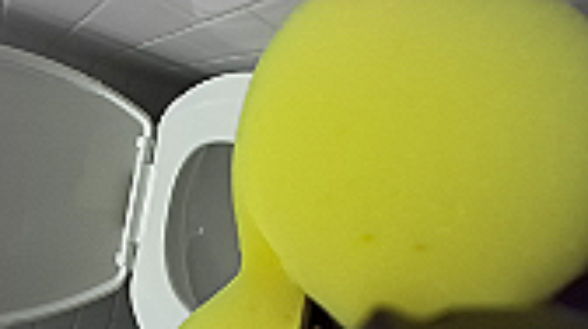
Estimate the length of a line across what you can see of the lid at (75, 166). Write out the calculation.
Real size ≈ 35.1 cm
Endpoints: (75, 71), (75, 302)
Size in pixels = 302 - 71 = 231 px
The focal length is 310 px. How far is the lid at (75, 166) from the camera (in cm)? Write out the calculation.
Depth = focal length · real size / size in pixels = 310 · 35.1 / 231 = 47.1 cm
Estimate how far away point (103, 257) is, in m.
0.481
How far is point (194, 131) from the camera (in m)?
0.431
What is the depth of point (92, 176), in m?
0.482
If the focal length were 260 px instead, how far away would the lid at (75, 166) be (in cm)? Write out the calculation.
Depth = focal length · real size / size in pixels = 260 · 35.1 / 231 = 39.5 cm
